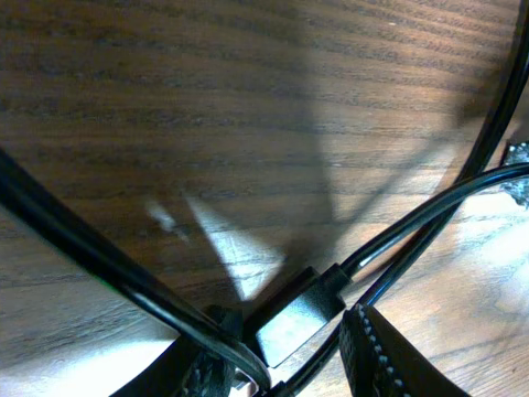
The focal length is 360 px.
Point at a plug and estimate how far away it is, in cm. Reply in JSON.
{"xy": [291, 318], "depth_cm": 9.7}
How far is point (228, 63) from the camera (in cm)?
6.9
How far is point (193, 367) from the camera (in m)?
0.06
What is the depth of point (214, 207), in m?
0.08
